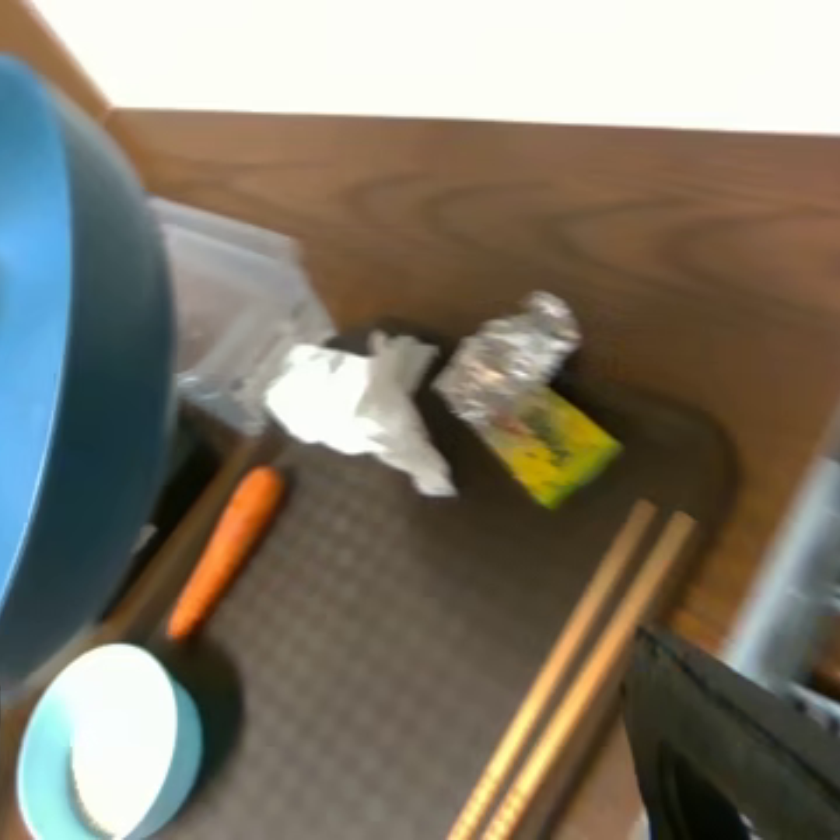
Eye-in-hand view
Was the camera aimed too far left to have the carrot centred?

no

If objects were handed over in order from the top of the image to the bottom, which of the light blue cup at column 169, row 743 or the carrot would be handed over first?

the carrot

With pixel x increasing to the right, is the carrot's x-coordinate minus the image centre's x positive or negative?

negative

